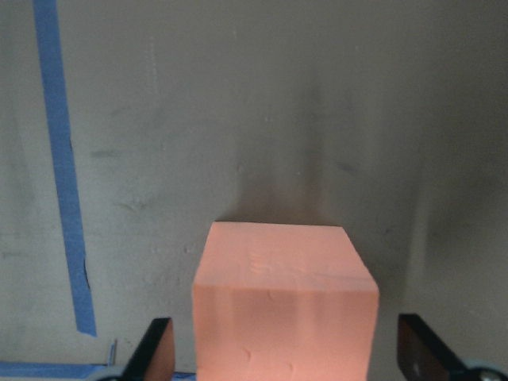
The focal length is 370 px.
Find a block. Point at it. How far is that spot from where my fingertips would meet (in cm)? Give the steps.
Where the fingertips would meet: pixel (283, 324), depth ≈ 16.0 cm
Block: pixel (286, 294), depth ≈ 11.9 cm
Ahead = object depth - fingertip depth = 11.9 - 16.0 = -4.1 cm
Right of the fingertips ≈ -0.2 cm
Down from the fingertips ≈ -2.5 cm
Straight-line distance = √(ahead² + right² + down²) = √((-4.1)² + (-0.2)² + (-2.5)²) = 4.8 cm
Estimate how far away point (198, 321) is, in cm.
12.2
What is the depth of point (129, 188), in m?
0.173
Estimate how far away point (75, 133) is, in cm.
16.7
